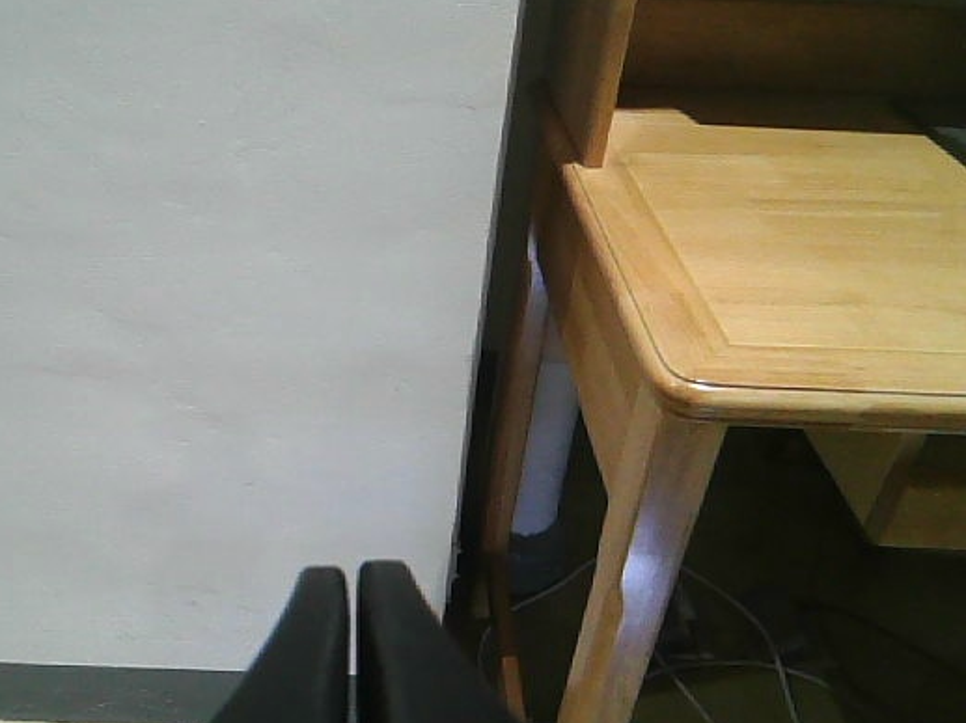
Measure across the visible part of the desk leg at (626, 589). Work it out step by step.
True size ≈ 4.9 cm
Edge pixels: (594, 579), (666, 602)
Size in pixels = √((666 − 594)² + (602 − 579)²) = 76 px
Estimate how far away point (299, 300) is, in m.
0.80
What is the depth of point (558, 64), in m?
0.80
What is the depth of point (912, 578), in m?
1.42
